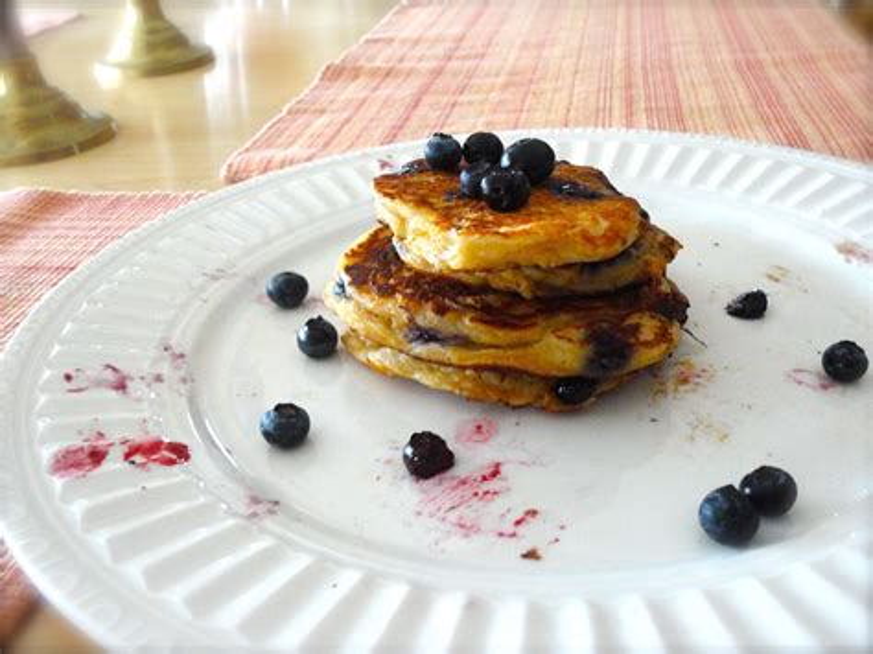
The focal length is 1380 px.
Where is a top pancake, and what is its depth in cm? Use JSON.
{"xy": [507, 233], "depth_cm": 34.1}
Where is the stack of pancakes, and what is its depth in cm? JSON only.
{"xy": [511, 288], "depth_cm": 34.8}
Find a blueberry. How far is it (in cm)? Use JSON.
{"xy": [728, 516], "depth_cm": 30.0}
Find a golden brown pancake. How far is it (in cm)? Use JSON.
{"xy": [503, 319], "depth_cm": 34.7}
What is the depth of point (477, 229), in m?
0.344
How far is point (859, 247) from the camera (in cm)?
40.0
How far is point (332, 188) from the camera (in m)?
0.452
